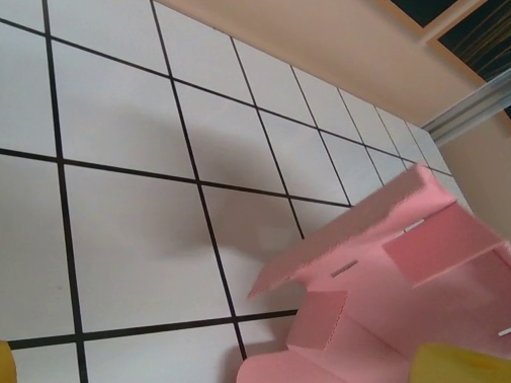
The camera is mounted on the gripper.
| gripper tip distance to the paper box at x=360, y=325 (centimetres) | 19 |
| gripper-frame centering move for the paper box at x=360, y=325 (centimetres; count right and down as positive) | 10, 10 |
